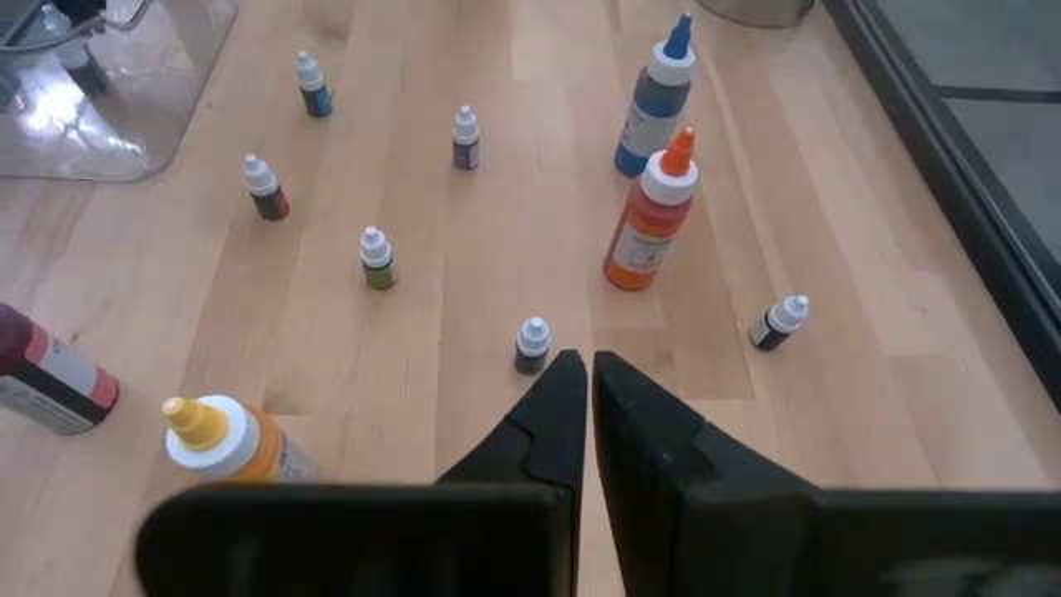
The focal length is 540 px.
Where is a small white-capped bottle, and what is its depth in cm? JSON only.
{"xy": [466, 123], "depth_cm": 36.8}
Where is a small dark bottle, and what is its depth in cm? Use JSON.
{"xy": [262, 183], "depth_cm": 33.3}
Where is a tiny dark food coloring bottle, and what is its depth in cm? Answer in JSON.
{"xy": [775, 325], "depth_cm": 31.9}
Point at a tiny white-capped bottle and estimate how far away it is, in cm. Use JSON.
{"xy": [310, 77], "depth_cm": 38.8}
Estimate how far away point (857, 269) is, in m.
0.378
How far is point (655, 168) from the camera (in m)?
0.282
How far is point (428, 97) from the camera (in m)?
0.436
